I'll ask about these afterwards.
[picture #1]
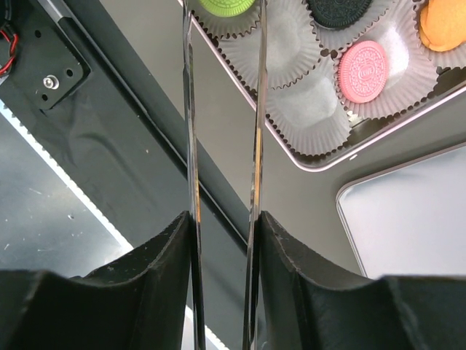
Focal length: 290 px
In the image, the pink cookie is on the right.
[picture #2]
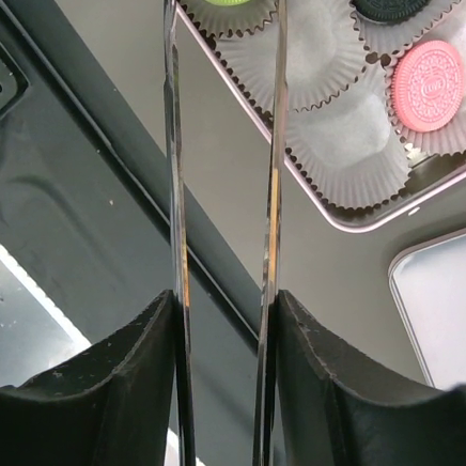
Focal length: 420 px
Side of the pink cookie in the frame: right.
